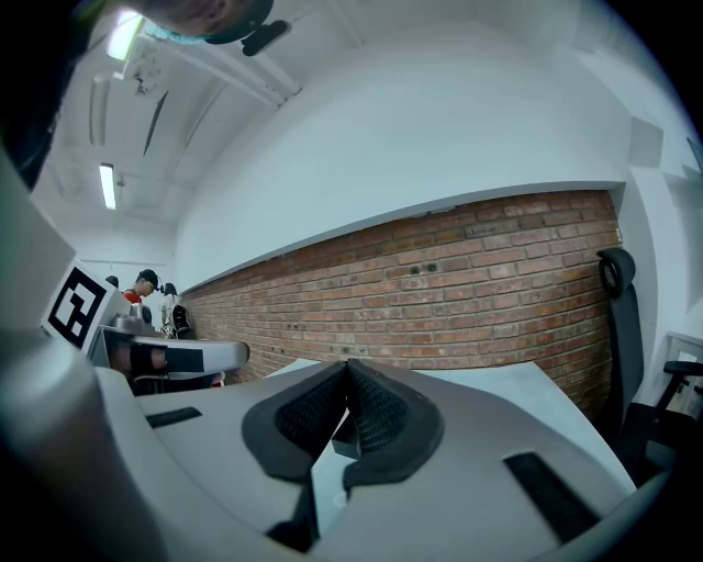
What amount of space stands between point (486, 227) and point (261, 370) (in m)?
1.665

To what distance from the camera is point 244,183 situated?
1.045 m

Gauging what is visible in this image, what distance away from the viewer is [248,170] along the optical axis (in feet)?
3.381

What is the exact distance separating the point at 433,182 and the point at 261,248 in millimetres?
922

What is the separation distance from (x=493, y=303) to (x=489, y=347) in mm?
175

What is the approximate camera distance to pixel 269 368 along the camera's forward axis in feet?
3.555

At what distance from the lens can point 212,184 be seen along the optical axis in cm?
141.7

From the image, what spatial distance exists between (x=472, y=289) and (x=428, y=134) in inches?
24.90

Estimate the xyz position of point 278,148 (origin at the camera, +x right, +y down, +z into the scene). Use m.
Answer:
(-0.485, -0.866, 0.880)

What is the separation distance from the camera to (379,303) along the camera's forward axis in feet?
2.382

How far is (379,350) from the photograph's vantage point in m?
0.719

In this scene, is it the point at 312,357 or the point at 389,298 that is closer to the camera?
the point at 389,298

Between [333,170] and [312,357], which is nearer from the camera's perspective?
[333,170]

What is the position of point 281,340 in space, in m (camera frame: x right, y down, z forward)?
(-0.461, 0.408, 1.012)

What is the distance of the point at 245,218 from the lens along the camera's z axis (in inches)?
39.45

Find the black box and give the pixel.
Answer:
(343, 436)

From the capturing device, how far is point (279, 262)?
3.356 ft

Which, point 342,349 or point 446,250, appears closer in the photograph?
point 446,250
